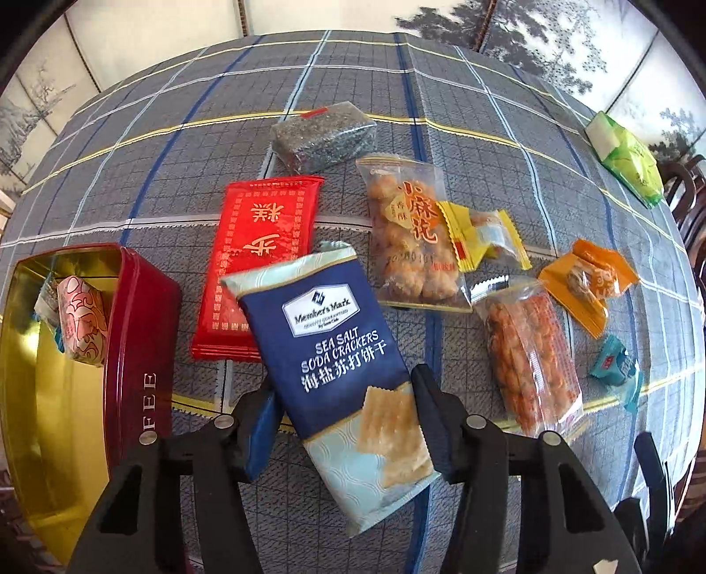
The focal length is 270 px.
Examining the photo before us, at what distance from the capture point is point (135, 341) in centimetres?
9.0

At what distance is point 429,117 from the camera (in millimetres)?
184

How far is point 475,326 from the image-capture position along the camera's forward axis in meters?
0.14

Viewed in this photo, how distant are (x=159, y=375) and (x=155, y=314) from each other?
3.0 cm

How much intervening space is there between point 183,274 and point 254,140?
0.369ft

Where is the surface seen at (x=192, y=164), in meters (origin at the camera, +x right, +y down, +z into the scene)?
(-0.121, -0.104, 0.162)

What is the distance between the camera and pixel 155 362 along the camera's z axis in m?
0.10

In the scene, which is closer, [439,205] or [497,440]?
[497,440]

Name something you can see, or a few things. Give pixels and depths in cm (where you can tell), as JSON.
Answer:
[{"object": "checked tablecloth", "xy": [484, 111], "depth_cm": 20.1}, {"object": "peanut bag", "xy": [534, 349], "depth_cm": 11.3}, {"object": "grey bar", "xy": [321, 136], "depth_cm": 13.9}, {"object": "pink-wrapped snack", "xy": [81, 323]}, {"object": "red packet", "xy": [260, 260]}, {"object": "small yellow packet", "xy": [484, 238], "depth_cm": 12.1}]

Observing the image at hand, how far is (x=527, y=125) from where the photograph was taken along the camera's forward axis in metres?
0.20

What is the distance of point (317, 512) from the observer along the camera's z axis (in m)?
0.10

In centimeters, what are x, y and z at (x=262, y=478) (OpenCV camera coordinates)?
(-4.4, 8.8, 10.8)

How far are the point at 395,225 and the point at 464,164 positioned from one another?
3.89 inches

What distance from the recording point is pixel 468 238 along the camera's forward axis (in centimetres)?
12.6

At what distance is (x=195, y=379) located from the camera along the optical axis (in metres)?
0.12

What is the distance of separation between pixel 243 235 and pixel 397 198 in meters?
0.08

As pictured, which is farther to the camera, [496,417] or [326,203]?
[326,203]

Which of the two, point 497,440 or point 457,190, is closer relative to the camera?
point 497,440
